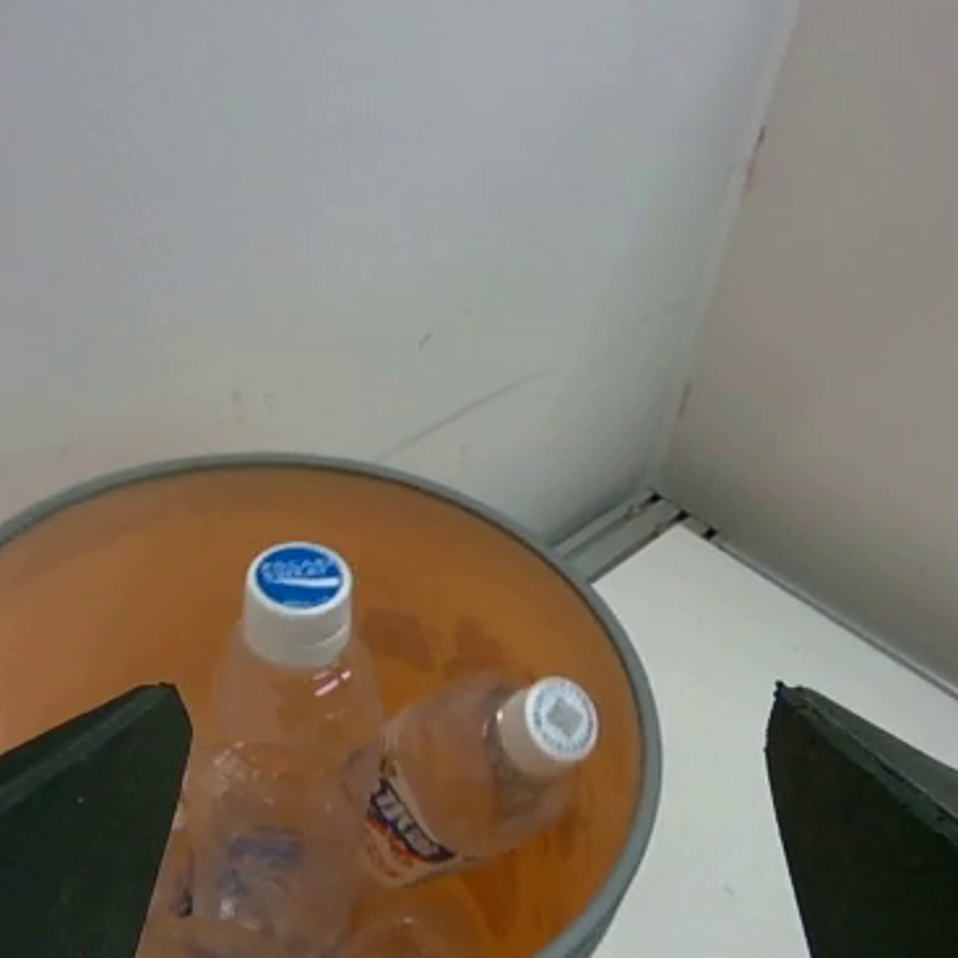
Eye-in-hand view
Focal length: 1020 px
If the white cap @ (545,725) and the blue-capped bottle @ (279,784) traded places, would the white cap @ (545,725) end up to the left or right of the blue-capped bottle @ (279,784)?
left
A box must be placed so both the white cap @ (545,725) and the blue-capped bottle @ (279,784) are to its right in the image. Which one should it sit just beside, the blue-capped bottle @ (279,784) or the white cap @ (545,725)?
the blue-capped bottle
